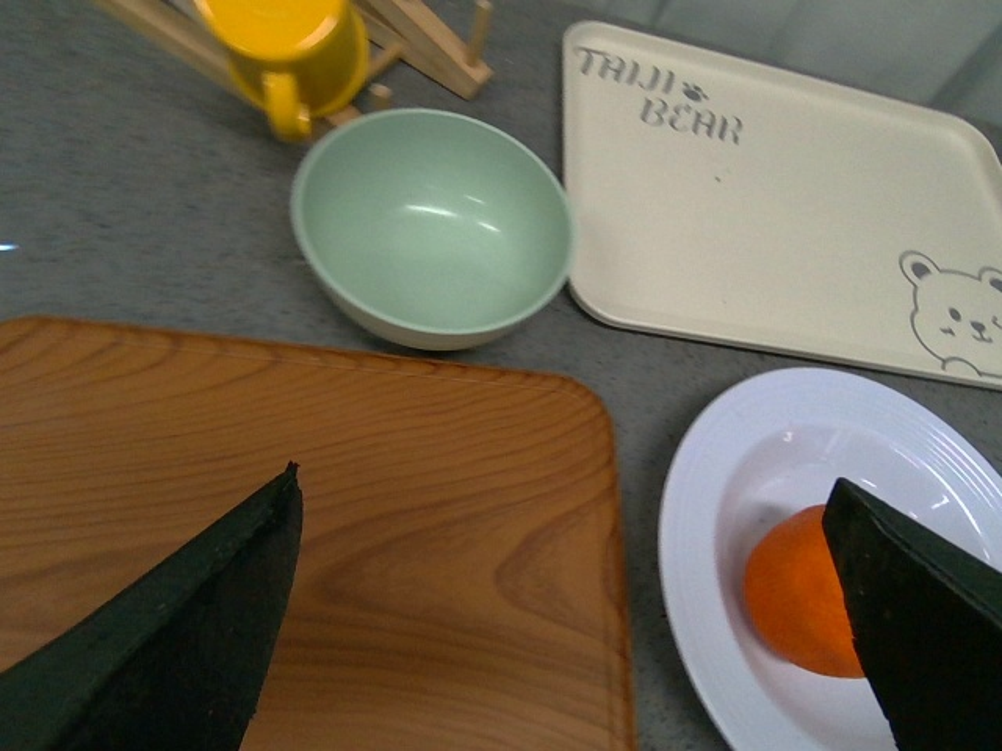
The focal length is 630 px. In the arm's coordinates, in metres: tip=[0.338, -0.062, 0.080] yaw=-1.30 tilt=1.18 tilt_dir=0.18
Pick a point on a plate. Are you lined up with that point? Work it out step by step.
Plate: at (713, 499)
Where the gripper would land if lowered straight down: (417, 701)
Offset right in the picture ≈ 0.127 m
Offset up in the picture ≈ 0.087 m
Picture right, in the arm's axes = (cos(yaw), sin(yaw)) = (cos(-1.30), sin(-1.30)) = (0.267, -0.964)
Picture up, in the arm's axes = (-sin(yaw), cos(yaw)) = (0.964, 0.267)
Move = offset right × picture right + offset up × picture up = 0.127 × (0.267, -0.964) + 0.087 × (0.964, 0.267) = (0.118, -0.099) m
Goal = tip + move = (0.338, -0.062) + (0.118, -0.099) = (0.456, -0.161) m
Distance to move = √(0.118² + (-0.099)²) = 0.154 m
Lined up (within 0.02 m)? 0.154 ≥ 0.02, so no
